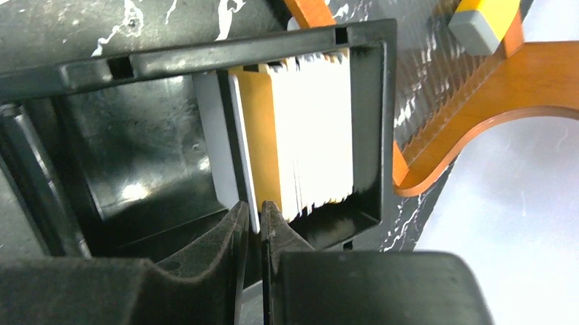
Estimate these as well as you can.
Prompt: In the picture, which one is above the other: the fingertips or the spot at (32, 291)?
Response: The fingertips appear above the spot at (32, 291) in the picture.

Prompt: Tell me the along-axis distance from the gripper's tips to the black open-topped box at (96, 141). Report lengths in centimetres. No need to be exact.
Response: That'd be 4 cm.

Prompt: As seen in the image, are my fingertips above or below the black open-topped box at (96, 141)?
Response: The fingertips appear below the black open-topped box at (96, 141) in the image.

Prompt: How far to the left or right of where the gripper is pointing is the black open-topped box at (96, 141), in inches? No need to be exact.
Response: 3 in to the left, more or less.

